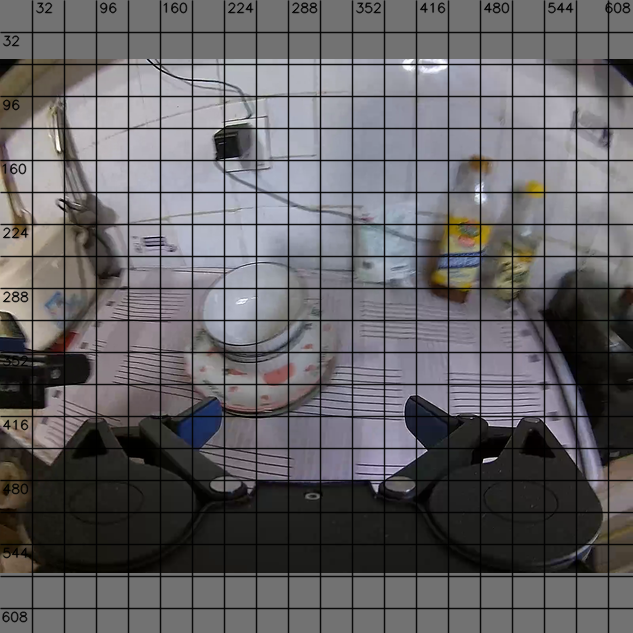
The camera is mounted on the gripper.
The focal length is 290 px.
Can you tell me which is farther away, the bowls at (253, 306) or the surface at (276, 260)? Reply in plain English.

Farther: the surface at (276, 260)

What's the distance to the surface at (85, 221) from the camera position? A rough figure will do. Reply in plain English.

I'd estimate 45 cm.

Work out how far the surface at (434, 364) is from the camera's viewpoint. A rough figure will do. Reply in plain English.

About 41 cm from the camera.

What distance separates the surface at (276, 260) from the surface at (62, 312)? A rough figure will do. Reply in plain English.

roughly 47 cm

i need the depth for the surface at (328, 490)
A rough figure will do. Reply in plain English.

It's about 6 cm away.

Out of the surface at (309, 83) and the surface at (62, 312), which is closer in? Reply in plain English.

Should be the surface at (309, 83).

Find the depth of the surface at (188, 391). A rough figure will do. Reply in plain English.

The depth is 39 cm.

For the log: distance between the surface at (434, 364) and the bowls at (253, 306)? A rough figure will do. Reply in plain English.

About 27 cm.

